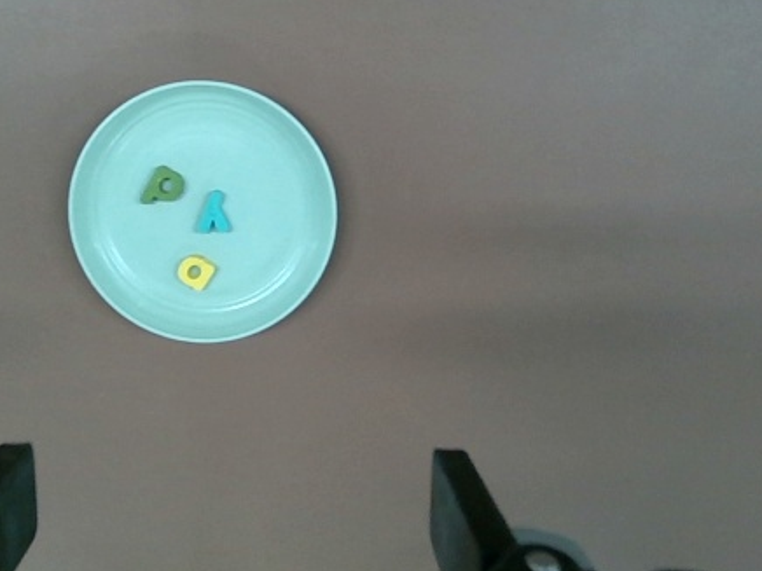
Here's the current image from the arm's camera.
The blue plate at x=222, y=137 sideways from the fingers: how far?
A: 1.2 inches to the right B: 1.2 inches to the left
B
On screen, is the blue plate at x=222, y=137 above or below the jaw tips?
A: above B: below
A
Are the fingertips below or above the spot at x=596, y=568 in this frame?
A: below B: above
B
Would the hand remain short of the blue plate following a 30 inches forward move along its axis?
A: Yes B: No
B
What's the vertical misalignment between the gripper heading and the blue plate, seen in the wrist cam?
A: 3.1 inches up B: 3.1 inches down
A
